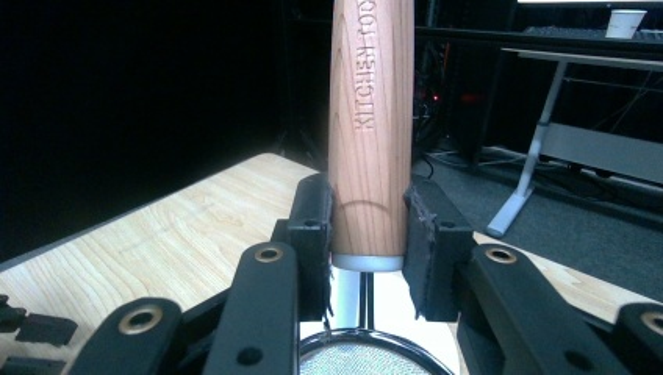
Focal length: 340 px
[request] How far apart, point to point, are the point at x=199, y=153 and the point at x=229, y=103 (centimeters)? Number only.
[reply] 22.1
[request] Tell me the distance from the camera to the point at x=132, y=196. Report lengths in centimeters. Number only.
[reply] 111.9
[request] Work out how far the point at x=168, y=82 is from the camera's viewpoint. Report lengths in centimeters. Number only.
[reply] 109.9
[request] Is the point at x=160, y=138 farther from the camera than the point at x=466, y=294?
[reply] yes
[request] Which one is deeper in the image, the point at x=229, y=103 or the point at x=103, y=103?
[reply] point at x=229, y=103
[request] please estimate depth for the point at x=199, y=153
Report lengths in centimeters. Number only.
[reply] 125.8
